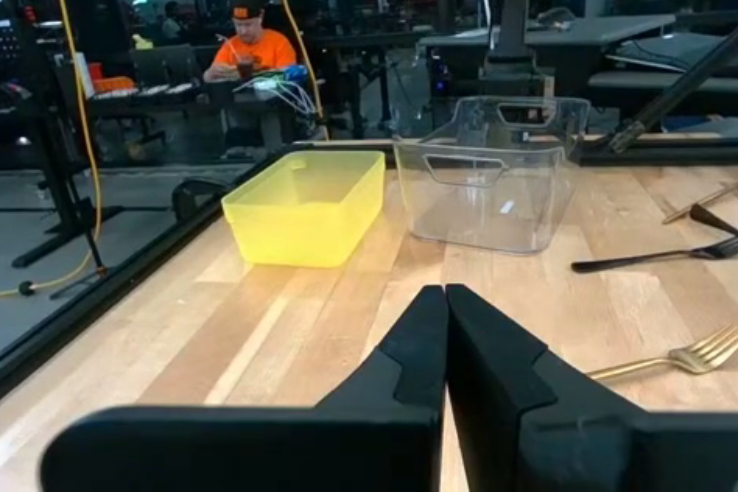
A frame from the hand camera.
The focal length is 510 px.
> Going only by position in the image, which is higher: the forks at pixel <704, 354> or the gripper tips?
the gripper tips
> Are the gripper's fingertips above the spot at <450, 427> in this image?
yes
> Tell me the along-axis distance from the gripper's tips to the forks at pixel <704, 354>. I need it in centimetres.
19.0 centimetres
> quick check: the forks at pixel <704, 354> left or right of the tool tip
right
